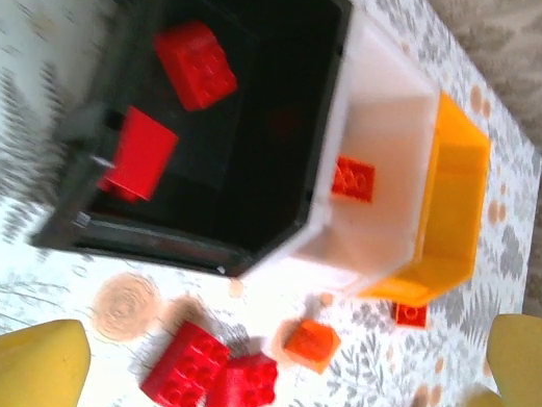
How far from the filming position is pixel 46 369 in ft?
0.27

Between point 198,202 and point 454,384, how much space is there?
19.10 inches

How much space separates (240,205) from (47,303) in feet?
0.39

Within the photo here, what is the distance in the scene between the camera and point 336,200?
0.36 meters

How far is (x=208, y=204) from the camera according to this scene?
27.1 cm

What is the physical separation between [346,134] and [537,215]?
25.85 inches

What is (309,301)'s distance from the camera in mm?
349

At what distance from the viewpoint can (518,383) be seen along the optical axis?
84 mm

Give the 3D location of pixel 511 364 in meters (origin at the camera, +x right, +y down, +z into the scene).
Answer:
(0.051, 0.034, 0.086)

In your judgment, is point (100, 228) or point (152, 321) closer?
point (100, 228)

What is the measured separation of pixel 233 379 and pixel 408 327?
260 mm

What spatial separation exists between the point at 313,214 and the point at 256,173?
0.163ft

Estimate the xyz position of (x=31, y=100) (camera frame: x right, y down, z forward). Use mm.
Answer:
(-120, -51, 202)

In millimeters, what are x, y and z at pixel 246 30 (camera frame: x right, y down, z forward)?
(-17, -121, 280)

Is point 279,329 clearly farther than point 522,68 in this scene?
No

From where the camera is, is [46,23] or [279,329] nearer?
[46,23]

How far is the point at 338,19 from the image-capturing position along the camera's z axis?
0.777 ft

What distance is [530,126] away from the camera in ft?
2.35

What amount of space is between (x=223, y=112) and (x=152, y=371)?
17.1 centimetres

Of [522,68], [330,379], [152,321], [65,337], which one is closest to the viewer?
[65,337]

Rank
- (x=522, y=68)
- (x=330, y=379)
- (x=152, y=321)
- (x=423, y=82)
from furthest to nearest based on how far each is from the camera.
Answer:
(x=522, y=68)
(x=330, y=379)
(x=423, y=82)
(x=152, y=321)

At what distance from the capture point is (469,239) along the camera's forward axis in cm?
38.8

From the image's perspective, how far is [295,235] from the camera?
0.759 ft
